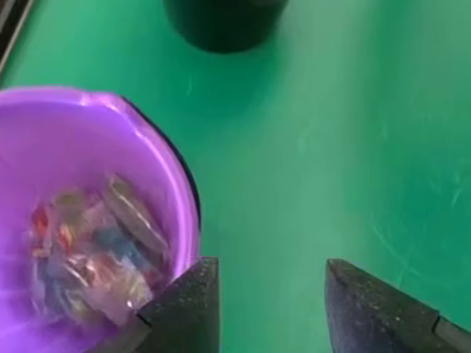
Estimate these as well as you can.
Splitting the image down the middle and listing items per half, on which half's list, left or right, does the purple cup located at (27, 143) appear? Left
If you reflected this image in a mirror held along its side edge, would the reflection show the black cup located at (224, 7) to the right or left of the purple cup located at (27, 143)? Left
